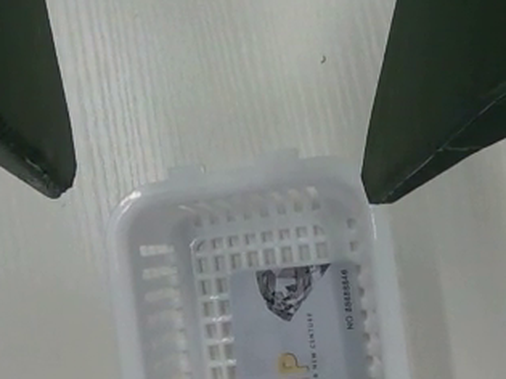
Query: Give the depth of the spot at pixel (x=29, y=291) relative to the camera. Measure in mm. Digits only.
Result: 287
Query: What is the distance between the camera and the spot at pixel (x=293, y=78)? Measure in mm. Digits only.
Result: 271
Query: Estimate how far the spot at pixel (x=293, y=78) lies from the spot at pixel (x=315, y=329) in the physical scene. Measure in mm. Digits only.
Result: 106
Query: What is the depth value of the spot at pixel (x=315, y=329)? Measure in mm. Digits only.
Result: 259
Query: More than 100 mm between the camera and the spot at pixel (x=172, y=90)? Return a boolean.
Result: True
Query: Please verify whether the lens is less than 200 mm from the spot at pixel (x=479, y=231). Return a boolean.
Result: False
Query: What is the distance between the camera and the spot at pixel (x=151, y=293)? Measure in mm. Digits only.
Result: 254
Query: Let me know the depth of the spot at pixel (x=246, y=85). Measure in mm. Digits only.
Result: 275
